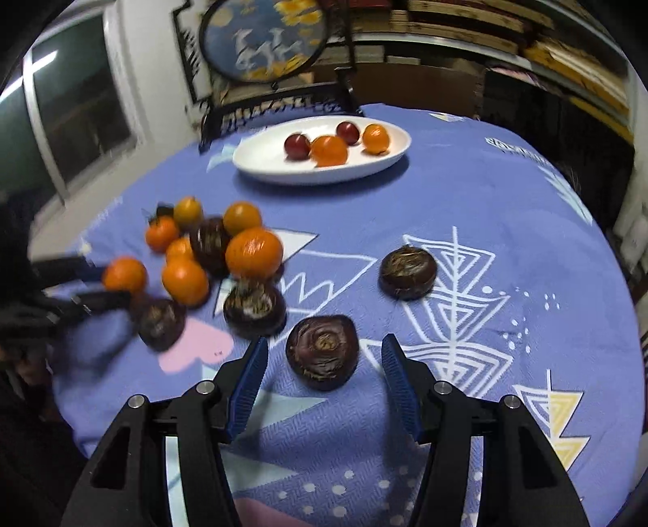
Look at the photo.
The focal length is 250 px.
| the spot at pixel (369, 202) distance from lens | 25 cm |
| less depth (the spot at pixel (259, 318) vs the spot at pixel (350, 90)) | The spot at pixel (259, 318) |
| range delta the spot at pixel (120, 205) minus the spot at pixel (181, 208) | 12 cm |
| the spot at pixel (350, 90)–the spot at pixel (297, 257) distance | 51 cm |
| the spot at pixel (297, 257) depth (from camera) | 21 cm |
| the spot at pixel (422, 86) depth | 88 cm |
